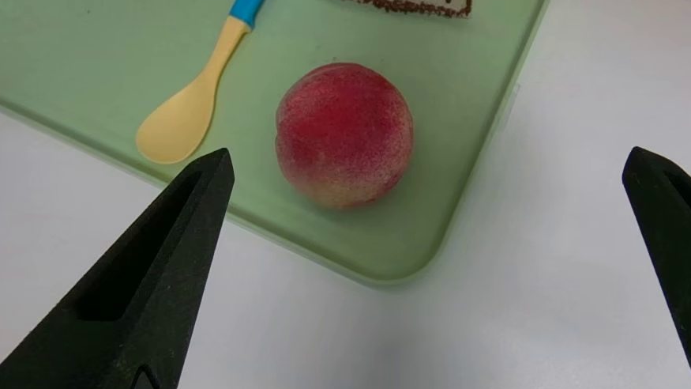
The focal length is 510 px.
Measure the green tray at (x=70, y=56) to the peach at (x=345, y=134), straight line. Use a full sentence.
The distance from the green tray at (x=70, y=56) to the peach at (x=345, y=134) is 0.237 meters.
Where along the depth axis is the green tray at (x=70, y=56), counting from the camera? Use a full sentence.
The distance between the lens and the green tray at (x=70, y=56) is 0.363 meters.
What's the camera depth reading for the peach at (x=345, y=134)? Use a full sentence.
The camera is separated from the peach at (x=345, y=134) by 0.237 meters.
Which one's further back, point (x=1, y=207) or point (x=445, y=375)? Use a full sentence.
Of the two, point (x=1, y=207) and point (x=445, y=375), the farther is point (x=1, y=207).
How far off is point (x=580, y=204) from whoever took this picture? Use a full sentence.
Measured from the camera, point (x=580, y=204) is 0.275 meters away.
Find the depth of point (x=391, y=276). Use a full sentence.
In this image, the depth of point (x=391, y=276) is roughly 0.289 meters.
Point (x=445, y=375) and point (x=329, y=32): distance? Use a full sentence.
Point (x=445, y=375) and point (x=329, y=32) are 0.216 meters apart.
